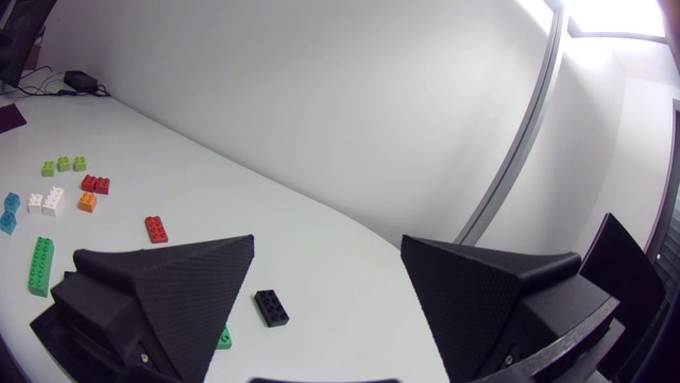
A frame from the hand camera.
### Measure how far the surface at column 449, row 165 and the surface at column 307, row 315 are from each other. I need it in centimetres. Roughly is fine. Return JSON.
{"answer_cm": 73}

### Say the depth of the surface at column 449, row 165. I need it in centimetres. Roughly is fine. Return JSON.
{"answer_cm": 83}

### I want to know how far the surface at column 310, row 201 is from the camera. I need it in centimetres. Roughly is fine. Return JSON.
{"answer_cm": 83}

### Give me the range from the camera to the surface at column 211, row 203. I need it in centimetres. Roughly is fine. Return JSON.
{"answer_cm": 53}

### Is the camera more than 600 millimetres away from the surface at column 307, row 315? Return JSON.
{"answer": false}

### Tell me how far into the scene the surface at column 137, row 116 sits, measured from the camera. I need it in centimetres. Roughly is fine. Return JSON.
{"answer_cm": 70}

